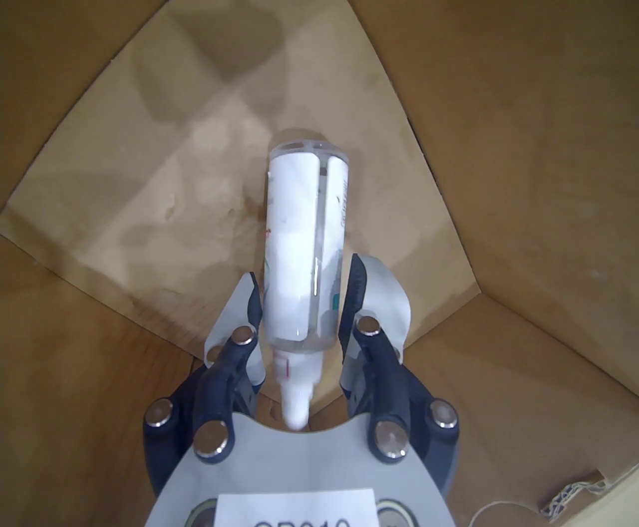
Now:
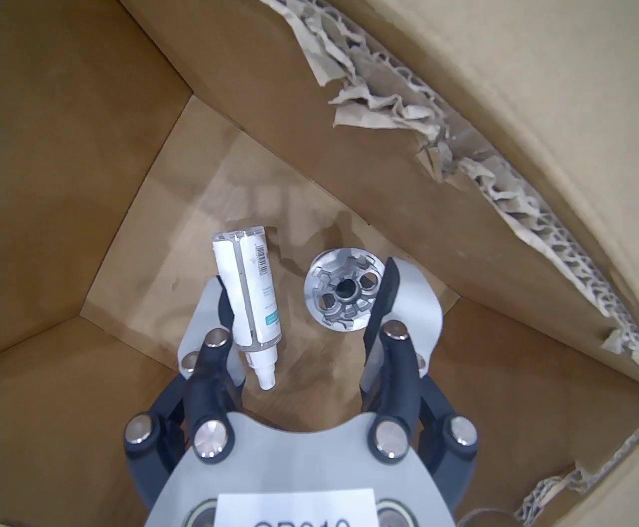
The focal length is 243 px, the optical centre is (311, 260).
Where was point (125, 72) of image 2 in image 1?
out of view
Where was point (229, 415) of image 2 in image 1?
on the gripper
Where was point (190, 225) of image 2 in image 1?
[218, 123]
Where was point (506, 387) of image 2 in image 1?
[533, 393]
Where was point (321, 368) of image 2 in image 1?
hidden
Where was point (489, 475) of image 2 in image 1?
[512, 471]
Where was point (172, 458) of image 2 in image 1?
on the gripper
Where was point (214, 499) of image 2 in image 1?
on the gripper
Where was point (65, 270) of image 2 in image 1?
out of view
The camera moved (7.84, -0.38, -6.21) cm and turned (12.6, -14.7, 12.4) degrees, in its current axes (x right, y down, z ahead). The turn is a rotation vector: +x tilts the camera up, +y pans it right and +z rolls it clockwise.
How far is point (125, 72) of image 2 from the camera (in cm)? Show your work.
In image 1: out of view, so can't triangulate
Depth ≈ 11.8 cm
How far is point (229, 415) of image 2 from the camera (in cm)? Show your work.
In image 1: it moves with the camera, so can't triangulate
Depth ≈ 6.5 cm
